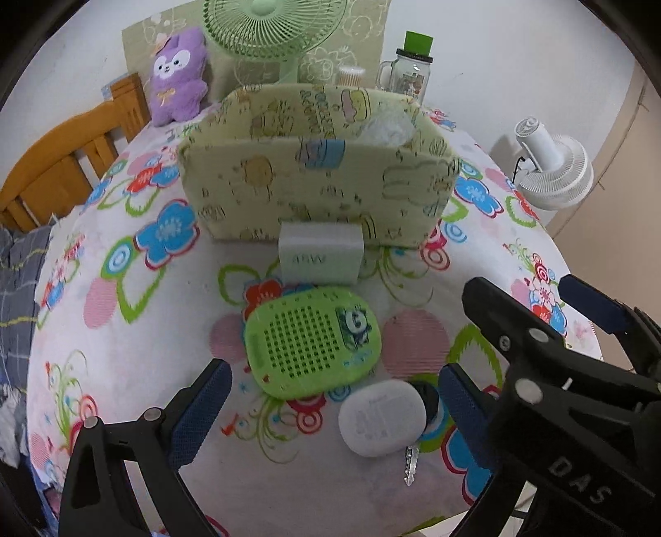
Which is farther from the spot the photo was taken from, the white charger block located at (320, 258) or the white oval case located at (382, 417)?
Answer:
the white charger block
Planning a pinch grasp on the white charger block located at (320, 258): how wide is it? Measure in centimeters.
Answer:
5.6 cm
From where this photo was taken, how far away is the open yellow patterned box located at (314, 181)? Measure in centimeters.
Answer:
15.4 cm
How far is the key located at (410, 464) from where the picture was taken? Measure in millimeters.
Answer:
135 mm
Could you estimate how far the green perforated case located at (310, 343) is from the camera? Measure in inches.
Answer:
6.5 in
